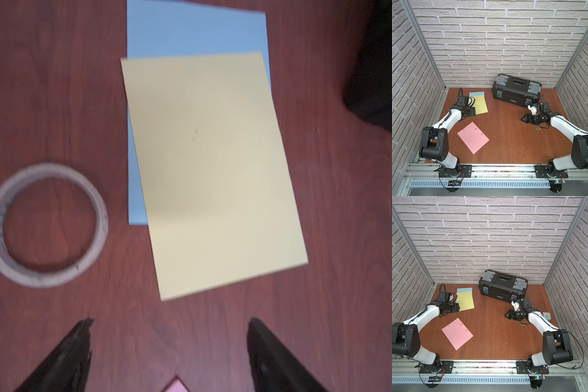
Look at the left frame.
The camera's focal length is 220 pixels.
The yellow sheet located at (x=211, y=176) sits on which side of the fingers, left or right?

Right.

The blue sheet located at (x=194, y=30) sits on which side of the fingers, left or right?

Right.

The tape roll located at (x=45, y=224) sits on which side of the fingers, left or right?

Left.

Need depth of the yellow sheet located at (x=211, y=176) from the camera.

0.214 metres.

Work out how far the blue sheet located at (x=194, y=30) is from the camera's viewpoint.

0.229 metres.

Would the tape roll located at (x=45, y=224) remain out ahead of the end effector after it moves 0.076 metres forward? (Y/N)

Y.

